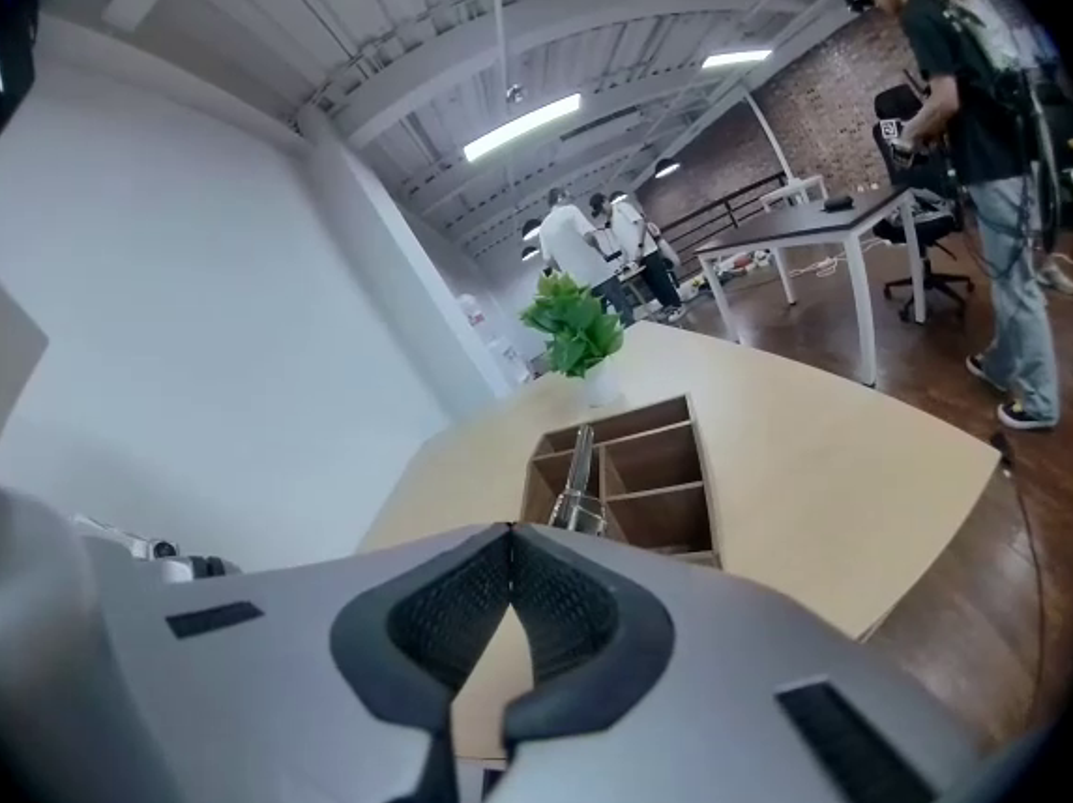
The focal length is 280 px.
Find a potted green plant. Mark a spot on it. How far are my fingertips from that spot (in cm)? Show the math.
Where the fingertips would meet: at (504, 516), depth ≈ 10.7 cm
Potted green plant: at (572, 326), depth ≈ 49.5 cm
Ahead = object depth - fingertip depth = 49.5 - 10.7 = 38.8 cm
Right of the fingertips ≈ 9.6 cm
Down from the fingertips ≈ -15.3 cm
Distance = √(ahead² + right² + down²) = √(38.8² + 9.6² + (-15.3)²) = 42.8 cm
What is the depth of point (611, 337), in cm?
48.7
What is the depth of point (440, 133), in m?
1.653
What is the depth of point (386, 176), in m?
1.796
